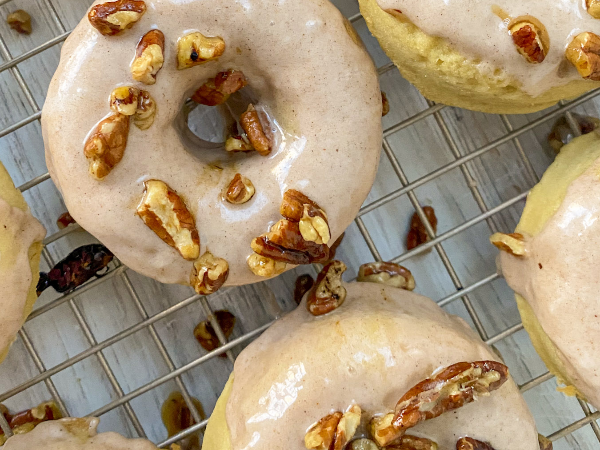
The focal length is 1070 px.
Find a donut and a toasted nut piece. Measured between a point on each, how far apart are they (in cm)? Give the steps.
Donut: pixel (231, 88), depth ~ 24.5 cm
Toasted nut piece: pixel (438, 396), depth ~ 23.2 cm
Gap in the image plane ~ 8.1 cm
Depth gap = 24.5 - 23.2 = 1.3 cm
Total distance = sqrt(gap in the image plane**2 + depth gap**2) = sqrt(8.1**2 + 1.3**2) = 8.2 cm
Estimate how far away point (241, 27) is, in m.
0.238
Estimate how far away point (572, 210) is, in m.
0.244
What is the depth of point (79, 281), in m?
0.268
